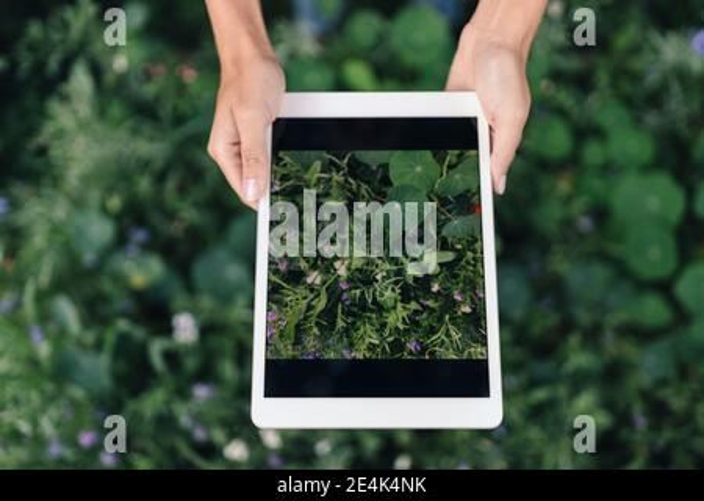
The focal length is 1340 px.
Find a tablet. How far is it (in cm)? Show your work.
Pixel: (377, 265)
Edge pixels: (371, 428), (384, 93)
Apparent size = sqrt((384 - 371)^2 + (428 - 93)^2) = 335 px
Physical size: about 19.0 cm
Distance = focal length * physical size / apparent size = 1340 * 19.0 / 335 = 76.0 cm
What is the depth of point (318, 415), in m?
0.73
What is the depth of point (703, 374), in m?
0.95
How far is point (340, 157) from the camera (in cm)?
77.4
